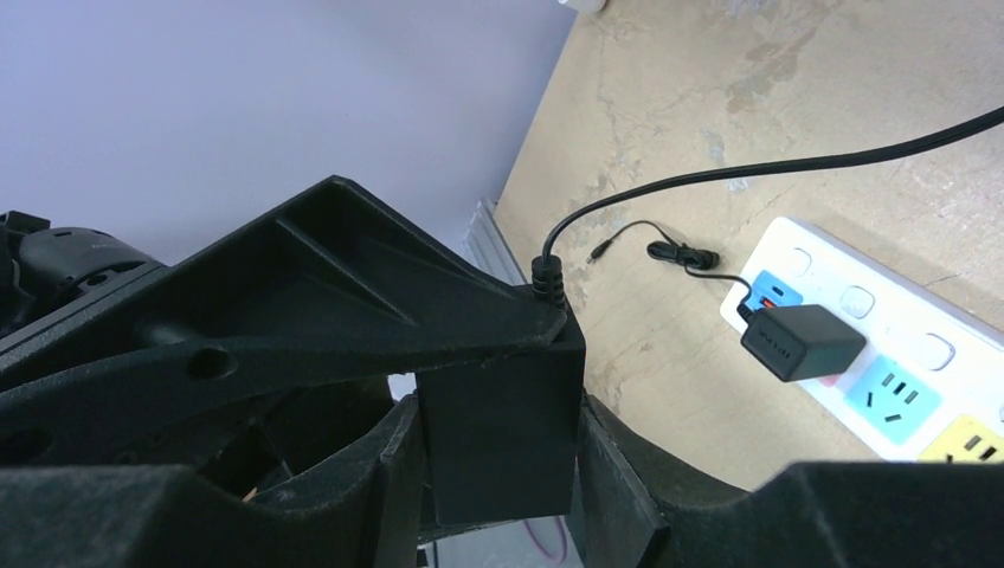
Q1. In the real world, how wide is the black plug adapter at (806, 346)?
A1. 0.06 metres

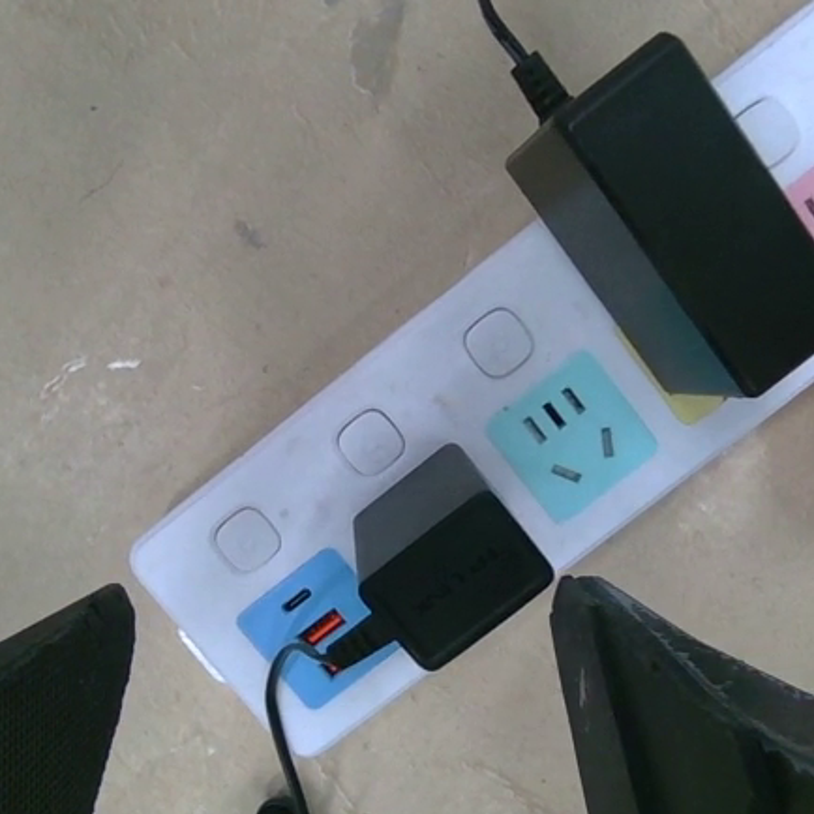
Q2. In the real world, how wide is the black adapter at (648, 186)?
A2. 0.05 metres

